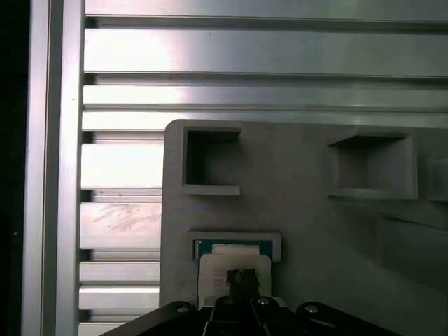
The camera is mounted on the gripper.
> What distance is the point at 288,297 from the camera at, in centimetres?
approx. 18.0 cm
> I want to know how far the cpu at 218,268 is from the point at 136,112. Measure in centimetres.
approx. 11.6 cm
> depth from camera for the cpu at 218,268
Measure in centimetres.
approx. 16.5 cm
> Looking at this photo, what's the depth of the point at 424,95, in centimetres?
approx. 19.4 cm
